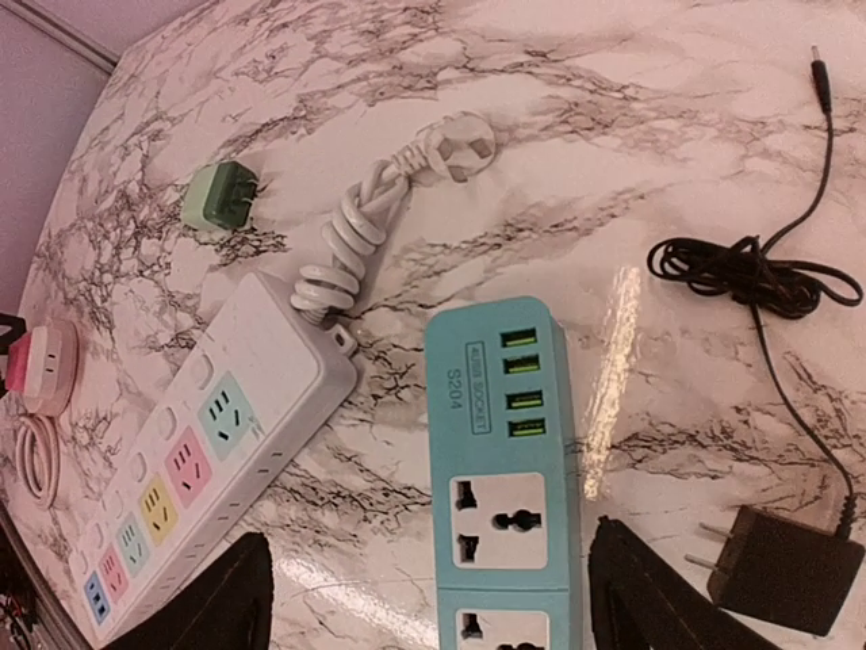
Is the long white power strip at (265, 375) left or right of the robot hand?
left
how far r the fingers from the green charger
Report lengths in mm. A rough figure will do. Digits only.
251
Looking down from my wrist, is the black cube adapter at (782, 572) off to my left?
No.
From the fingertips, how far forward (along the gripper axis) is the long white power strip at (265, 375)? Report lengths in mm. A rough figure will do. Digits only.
113
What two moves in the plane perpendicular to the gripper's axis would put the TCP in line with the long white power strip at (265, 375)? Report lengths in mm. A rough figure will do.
left: 72, down: 24
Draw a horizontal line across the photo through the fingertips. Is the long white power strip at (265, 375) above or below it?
Above.
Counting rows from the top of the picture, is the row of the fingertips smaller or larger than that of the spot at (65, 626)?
Smaller.
